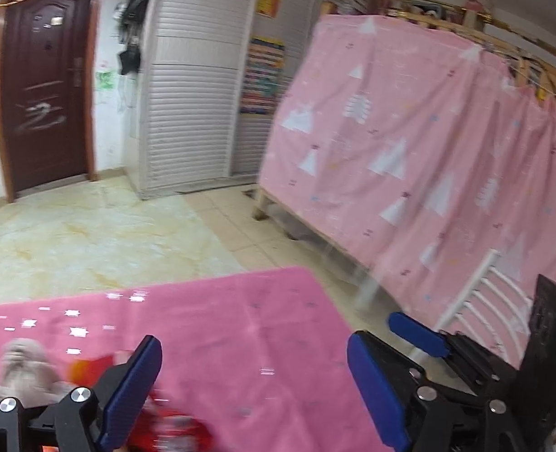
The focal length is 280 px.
Of the point at (366, 252) and the pink curtain located at (454, 147), the one nearer the lens is the pink curtain located at (454, 147).
From the camera's viewpoint, the farther of the point at (323, 156) and the pink star-print cloth located at (259, 319) is the point at (323, 156).
Comparing the point at (299, 367) with the point at (338, 252), the object at greater depth is the point at (338, 252).
